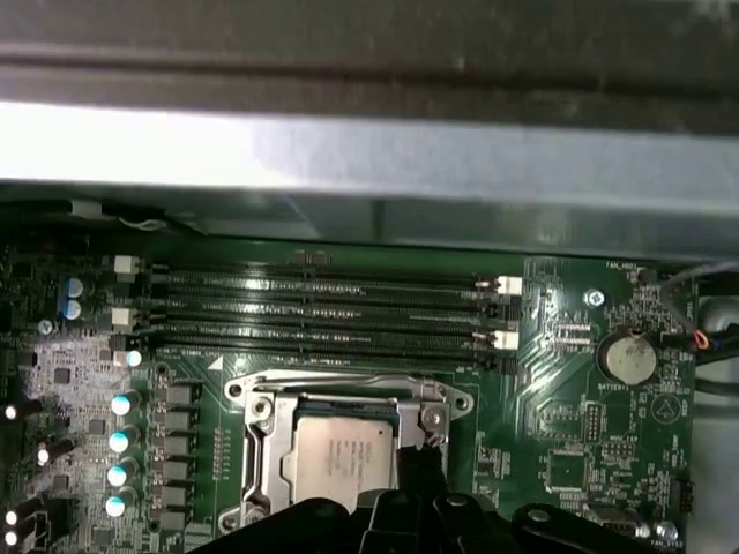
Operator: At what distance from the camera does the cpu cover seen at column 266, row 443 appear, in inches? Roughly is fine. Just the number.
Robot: 7
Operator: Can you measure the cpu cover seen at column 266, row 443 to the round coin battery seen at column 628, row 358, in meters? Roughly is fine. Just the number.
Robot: 0.15
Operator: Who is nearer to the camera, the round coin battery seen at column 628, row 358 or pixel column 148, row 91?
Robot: pixel column 148, row 91
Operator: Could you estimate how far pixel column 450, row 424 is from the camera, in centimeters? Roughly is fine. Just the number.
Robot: 19
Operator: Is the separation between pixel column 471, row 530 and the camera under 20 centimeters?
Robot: Yes
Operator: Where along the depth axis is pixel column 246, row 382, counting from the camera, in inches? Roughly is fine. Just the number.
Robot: 7
